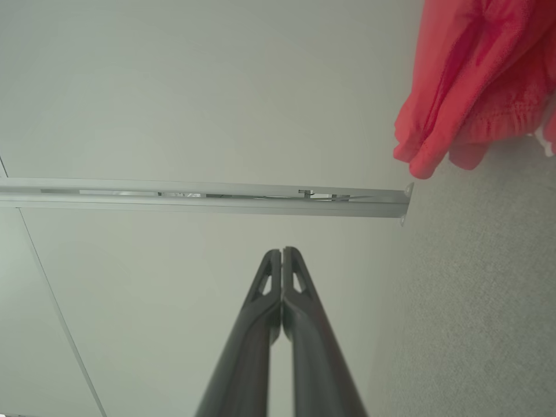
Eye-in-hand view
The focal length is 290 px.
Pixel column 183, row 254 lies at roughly 77.6 cm from the camera.
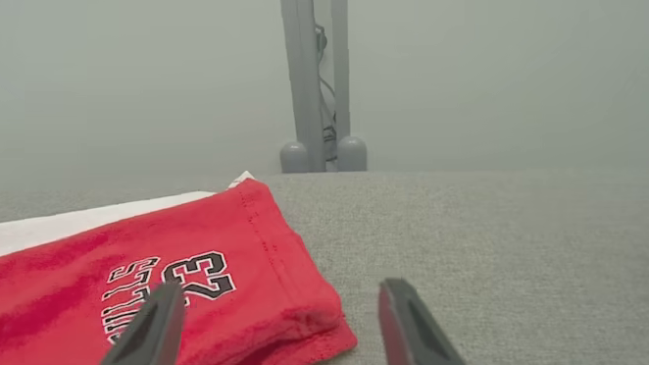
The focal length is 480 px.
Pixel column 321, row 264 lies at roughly 25.5 cm from the camera.
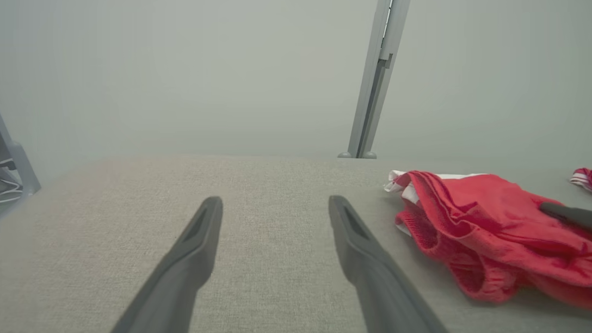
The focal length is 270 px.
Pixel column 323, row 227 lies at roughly 27.1 cm from the camera.
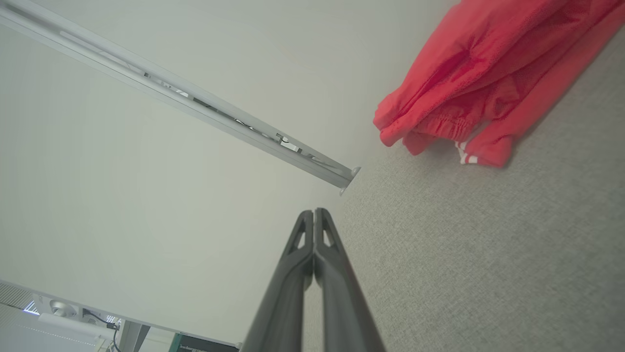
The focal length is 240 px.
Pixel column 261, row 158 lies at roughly 71.8 cm from the camera.
